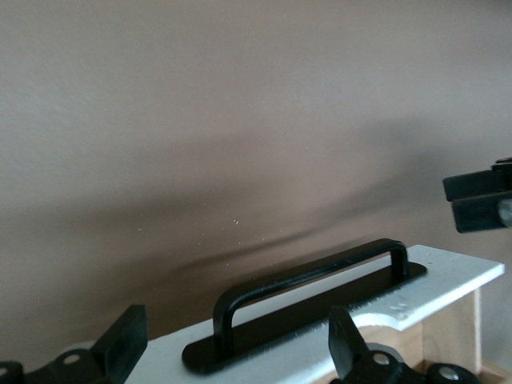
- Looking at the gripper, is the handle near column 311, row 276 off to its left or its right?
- Right
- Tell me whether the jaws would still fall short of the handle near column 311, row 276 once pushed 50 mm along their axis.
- Yes
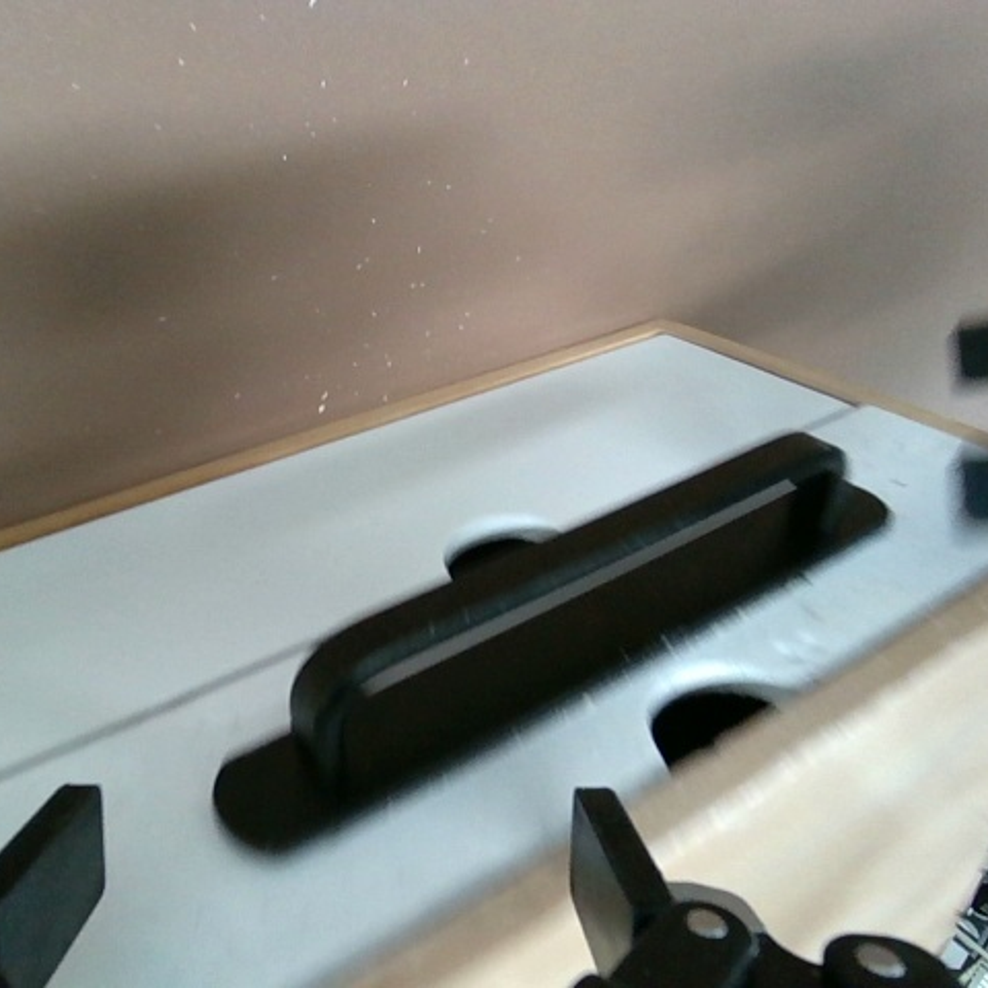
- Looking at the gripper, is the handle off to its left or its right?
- Right
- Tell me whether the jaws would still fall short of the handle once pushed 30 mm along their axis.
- Yes
